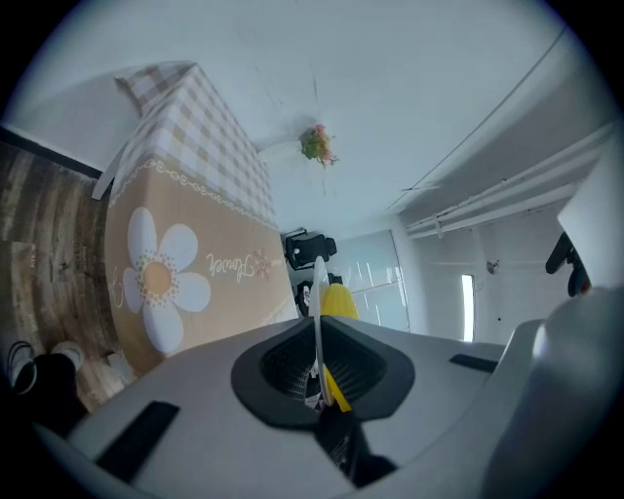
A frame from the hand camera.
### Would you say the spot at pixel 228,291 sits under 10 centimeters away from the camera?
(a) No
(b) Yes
(a)

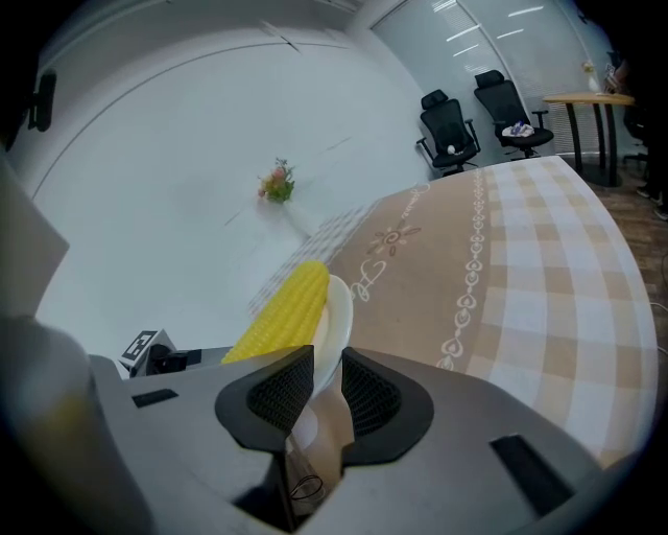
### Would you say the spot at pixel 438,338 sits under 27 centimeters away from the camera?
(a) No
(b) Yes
(b)

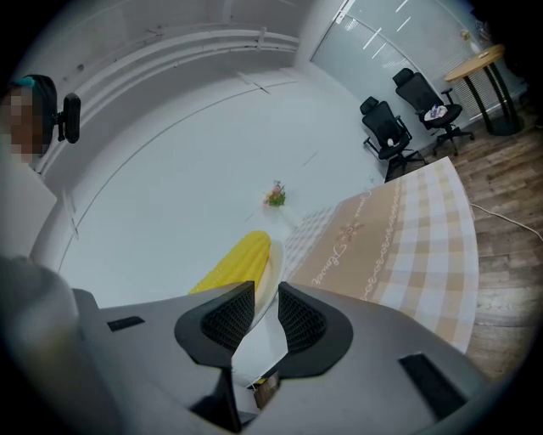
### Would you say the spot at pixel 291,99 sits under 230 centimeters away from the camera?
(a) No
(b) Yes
(b)

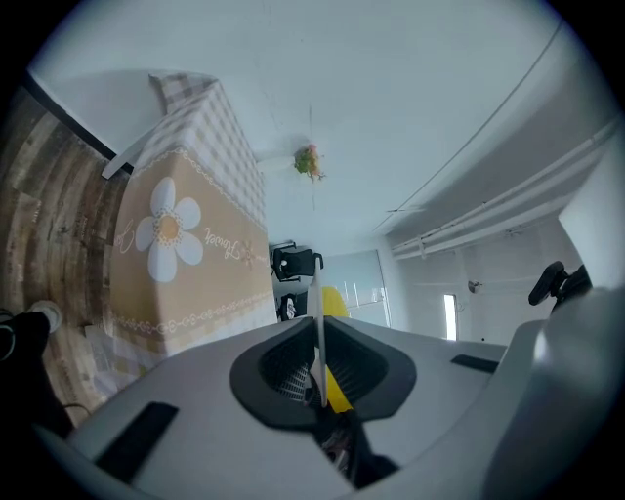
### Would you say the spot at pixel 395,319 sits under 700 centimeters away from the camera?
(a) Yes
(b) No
(a)

